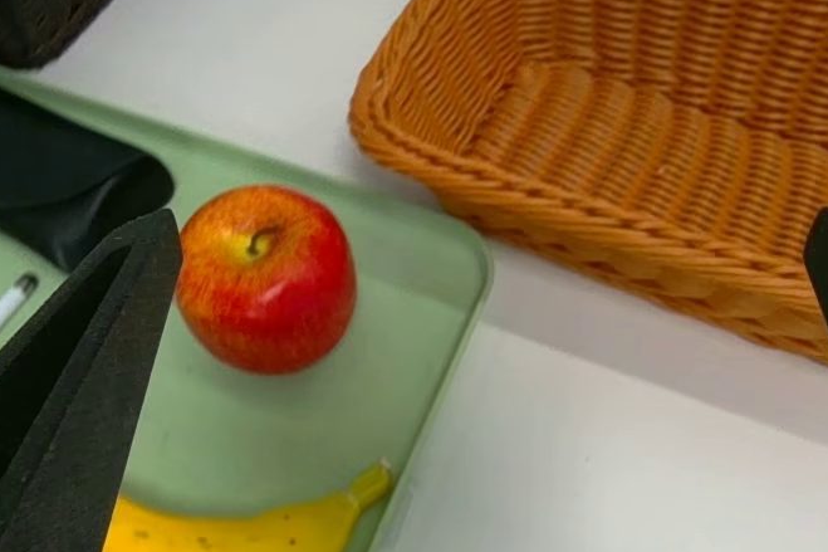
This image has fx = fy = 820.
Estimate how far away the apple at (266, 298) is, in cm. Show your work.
Physical size ≈ 8.0 cm
Edge pixels: (266, 185), (266, 374)
Size in pixels = 374 - 185 = 189 px
Depth = focal length × physical size / size in pixels = 820 × 8.0 / 189 = 34.7 cm
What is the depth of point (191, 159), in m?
0.452
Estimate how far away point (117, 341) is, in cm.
9.4
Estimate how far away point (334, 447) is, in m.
0.358
